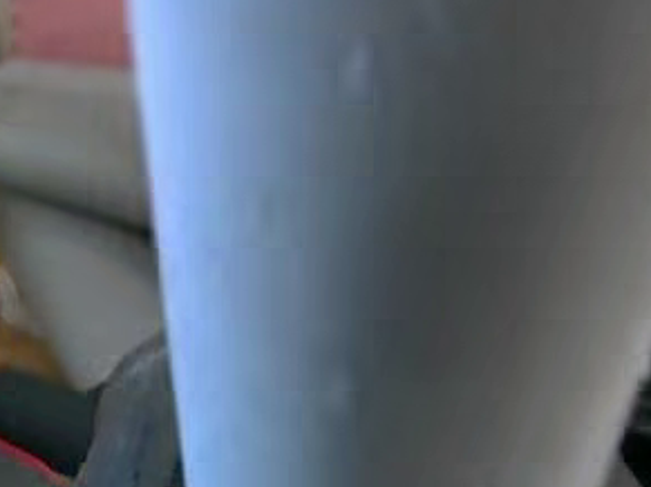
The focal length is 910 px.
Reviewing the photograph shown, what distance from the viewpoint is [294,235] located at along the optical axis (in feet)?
0.166

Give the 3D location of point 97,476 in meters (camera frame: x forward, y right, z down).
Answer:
(0.070, -0.017, 0.018)

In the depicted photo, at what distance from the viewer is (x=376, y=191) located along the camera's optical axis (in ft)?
0.157

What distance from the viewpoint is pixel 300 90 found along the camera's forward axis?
4.6 cm

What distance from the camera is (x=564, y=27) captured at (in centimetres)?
4.3

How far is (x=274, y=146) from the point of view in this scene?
0.048 m

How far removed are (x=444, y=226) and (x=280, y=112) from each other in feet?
0.034

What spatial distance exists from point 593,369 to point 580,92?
0.019 metres

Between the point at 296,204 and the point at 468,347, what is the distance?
13mm

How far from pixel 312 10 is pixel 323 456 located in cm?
2.9

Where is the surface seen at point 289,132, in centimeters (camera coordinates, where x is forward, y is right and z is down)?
(4.8, -0.2, -0.6)

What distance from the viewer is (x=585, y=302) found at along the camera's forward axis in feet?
0.173

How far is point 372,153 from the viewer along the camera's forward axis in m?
0.047

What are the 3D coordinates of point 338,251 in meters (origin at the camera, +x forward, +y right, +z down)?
(0.050, 0.001, 0.000)

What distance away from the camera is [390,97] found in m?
0.045

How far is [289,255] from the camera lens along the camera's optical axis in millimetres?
51

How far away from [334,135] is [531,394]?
0.067ft
